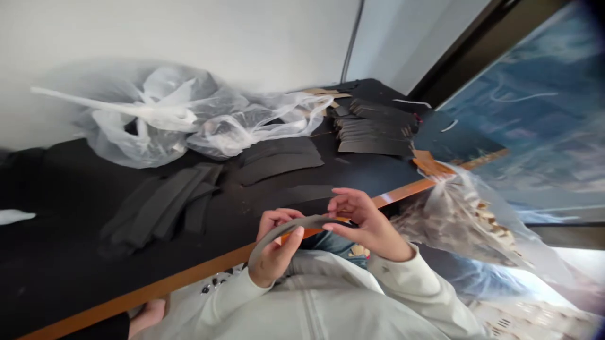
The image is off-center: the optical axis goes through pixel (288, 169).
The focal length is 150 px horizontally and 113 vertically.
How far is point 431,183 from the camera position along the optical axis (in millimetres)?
363

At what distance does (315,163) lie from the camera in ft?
1.27

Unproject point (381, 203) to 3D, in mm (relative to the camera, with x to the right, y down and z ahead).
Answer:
(214, 102, 345)

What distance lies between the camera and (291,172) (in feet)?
1.24

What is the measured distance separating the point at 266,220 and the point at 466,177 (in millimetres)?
517

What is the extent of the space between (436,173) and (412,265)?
0.32 meters

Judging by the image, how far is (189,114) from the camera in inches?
11.77

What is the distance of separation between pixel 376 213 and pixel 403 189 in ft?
0.68

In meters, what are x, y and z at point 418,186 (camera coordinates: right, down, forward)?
(0.312, 0.051, 0.359)

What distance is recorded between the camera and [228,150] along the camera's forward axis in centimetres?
34.3

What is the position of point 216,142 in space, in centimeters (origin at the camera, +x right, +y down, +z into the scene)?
(-15.5, -7.9, 32.8)

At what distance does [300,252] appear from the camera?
0.35 m

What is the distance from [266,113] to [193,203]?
313 mm

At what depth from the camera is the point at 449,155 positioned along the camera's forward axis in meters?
0.42

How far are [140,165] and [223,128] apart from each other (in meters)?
0.24

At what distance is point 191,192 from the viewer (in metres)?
0.32

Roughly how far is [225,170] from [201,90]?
10.00 inches

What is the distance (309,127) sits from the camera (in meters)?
0.42
